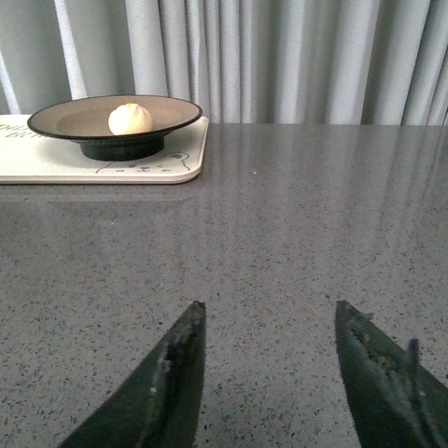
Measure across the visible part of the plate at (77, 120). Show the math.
Real size ≈ 17.9 cm
Edges: (30, 128), (178, 128)
Size in pixels = 178 − 30 = 148 px
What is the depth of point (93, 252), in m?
0.307
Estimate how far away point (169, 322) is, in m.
0.237
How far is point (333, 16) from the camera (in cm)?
60.0
